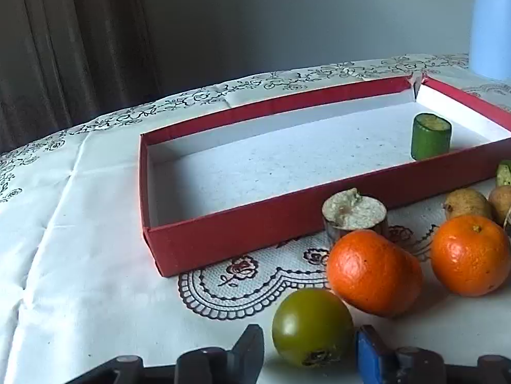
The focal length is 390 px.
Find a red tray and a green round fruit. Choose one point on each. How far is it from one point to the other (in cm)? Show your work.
Red tray: pixel (269, 218), depth ≈ 21.7 cm
Green round fruit: pixel (313, 334), depth ≈ 13.6 cm
Gap in the image plane ≈ 5.2 cm
Depth gap = 21.7 − 13.6 = 8.1 cm
Total distance = √(gap in the image plane² + depth gap²) = √(5.2² + 8.1²) = 9.6 cm
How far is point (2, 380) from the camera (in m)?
0.15
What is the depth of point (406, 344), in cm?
16.7
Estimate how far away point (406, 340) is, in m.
0.17
